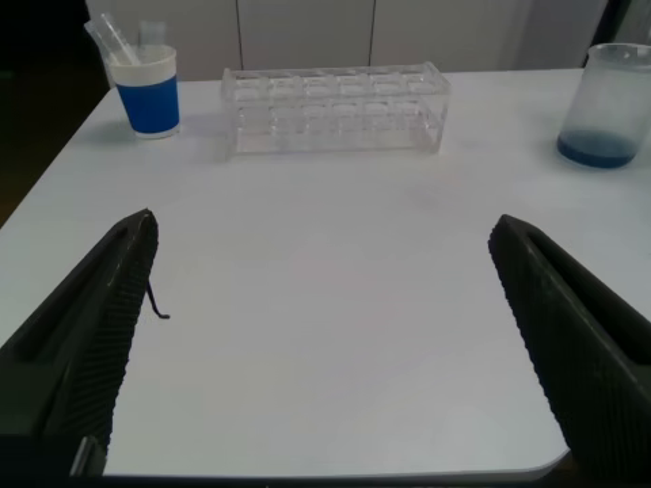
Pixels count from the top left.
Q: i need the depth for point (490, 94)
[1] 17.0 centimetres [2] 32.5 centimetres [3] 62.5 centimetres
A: 3
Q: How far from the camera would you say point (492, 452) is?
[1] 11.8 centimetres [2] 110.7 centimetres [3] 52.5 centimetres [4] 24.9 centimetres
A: 4
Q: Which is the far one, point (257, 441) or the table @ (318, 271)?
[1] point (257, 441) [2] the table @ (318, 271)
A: 2
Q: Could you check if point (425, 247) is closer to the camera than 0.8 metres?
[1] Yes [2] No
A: 1
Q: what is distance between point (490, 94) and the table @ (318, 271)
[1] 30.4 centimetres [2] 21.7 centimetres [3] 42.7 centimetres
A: 3
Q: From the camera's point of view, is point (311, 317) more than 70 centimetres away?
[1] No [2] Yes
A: 1
